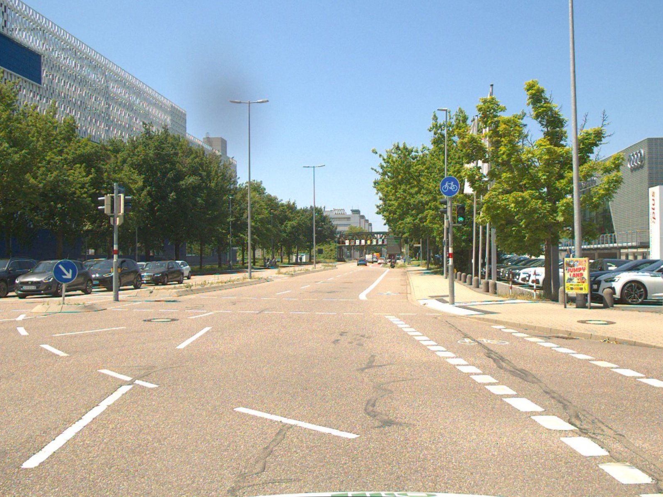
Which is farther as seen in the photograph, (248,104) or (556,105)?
(248,104)

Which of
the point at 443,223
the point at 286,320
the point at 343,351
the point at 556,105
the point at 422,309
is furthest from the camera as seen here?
the point at 443,223

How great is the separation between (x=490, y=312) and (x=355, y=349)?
23.5ft

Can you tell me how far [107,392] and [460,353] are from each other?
17.0 ft

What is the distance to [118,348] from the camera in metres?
10.9

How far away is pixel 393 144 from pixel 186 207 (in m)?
30.9

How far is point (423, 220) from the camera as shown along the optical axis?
163ft

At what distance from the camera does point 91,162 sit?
2256 inches

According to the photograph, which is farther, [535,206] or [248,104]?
[248,104]

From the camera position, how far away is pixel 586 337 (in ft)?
41.2

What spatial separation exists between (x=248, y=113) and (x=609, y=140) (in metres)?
24.0

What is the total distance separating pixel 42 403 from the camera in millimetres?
6852

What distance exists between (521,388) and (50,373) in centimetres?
577

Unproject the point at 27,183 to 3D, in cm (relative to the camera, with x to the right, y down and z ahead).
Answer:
(-1942, -394, 4321)

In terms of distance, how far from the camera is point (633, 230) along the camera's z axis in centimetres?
5998

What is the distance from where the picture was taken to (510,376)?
825 cm

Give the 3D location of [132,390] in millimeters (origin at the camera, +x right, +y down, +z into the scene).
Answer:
(-2186, 1495, 7431)

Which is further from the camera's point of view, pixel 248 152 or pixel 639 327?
pixel 248 152

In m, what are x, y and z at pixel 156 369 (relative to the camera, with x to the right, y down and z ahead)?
(-2.29, 1.51, 8.83)

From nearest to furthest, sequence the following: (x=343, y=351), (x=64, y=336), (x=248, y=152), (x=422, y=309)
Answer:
(x=343, y=351) → (x=64, y=336) → (x=422, y=309) → (x=248, y=152)

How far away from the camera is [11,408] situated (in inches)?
263

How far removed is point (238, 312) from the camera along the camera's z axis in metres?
17.6

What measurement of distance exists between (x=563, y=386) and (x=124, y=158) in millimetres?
70056
